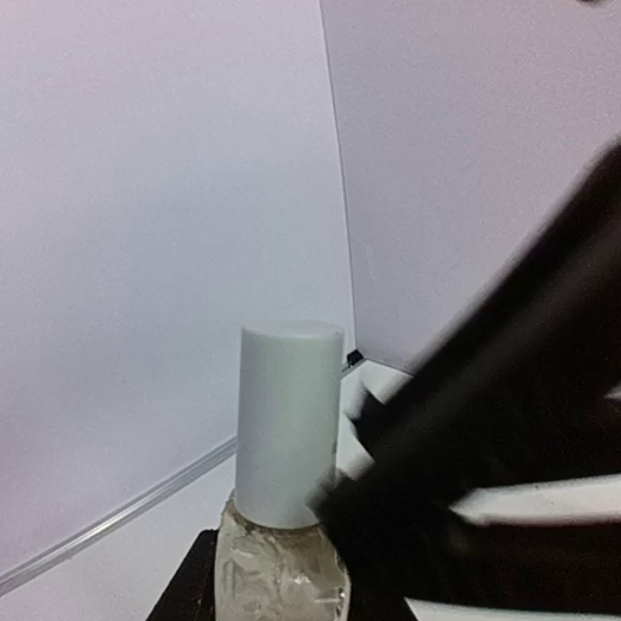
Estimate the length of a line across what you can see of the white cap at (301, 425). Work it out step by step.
Real size ≈ 1.6 cm
Edges: (239, 422), (337, 427)
Size in the image = √((337 - 239)² + (427 - 422)²) = 98 px
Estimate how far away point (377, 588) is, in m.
0.07
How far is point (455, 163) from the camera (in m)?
0.67
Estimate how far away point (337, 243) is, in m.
0.85
